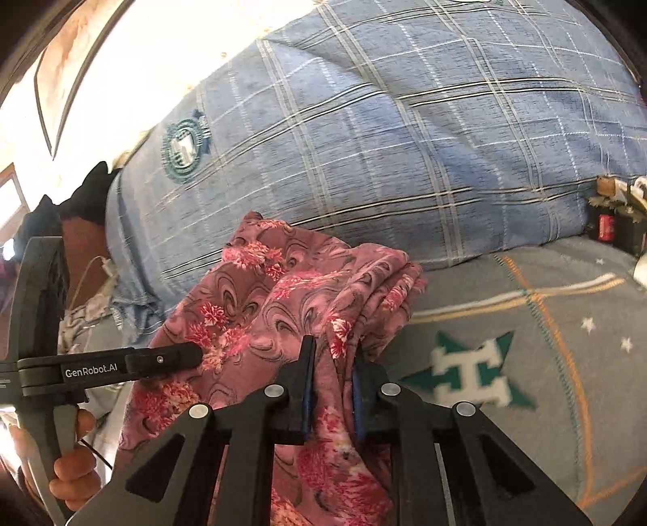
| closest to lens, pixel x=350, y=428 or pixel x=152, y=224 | pixel x=350, y=428 |
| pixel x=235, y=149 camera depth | 12.8 in |
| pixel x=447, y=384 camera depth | 6.5 in |
